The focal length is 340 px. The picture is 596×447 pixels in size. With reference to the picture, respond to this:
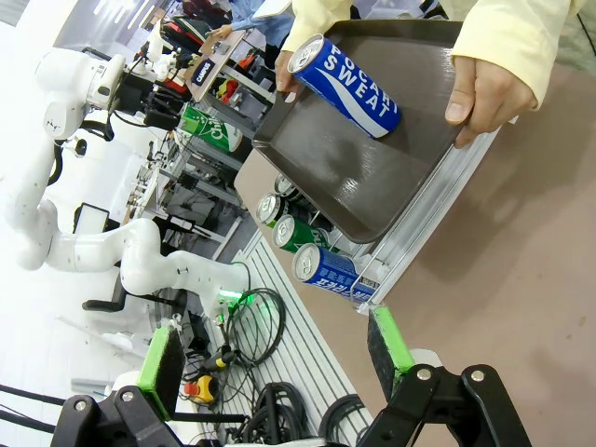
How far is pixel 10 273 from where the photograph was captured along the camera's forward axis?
227.6 cm

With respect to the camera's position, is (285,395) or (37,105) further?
(37,105)

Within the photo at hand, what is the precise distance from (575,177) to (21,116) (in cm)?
420.3

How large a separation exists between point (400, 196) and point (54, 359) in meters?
3.194

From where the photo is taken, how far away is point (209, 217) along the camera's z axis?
11.564ft

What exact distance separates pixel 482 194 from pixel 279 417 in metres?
0.661

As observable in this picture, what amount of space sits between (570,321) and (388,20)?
17.93 inches

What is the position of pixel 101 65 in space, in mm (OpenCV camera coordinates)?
(-349, -296, 478)

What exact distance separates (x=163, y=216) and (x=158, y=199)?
22.6cm

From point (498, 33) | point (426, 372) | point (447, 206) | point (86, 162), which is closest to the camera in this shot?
point (426, 372)

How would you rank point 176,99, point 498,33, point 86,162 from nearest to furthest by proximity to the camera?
point 498,33, point 176,99, point 86,162

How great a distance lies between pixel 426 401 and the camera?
83 mm

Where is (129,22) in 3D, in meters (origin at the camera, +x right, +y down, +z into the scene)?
(-2.819, -3.517, 4.395)

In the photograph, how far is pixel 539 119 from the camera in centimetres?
37.6

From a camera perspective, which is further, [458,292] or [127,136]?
[127,136]

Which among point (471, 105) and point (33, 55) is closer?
point (471, 105)

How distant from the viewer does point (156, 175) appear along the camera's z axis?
2.635 metres

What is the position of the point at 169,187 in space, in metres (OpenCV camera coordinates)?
(-1.295, -0.452, 3.241)

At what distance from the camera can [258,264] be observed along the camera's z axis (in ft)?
3.445

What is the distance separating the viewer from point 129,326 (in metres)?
3.006

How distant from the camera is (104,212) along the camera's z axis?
1.166m

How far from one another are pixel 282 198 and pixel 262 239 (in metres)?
0.554

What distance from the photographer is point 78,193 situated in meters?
2.421
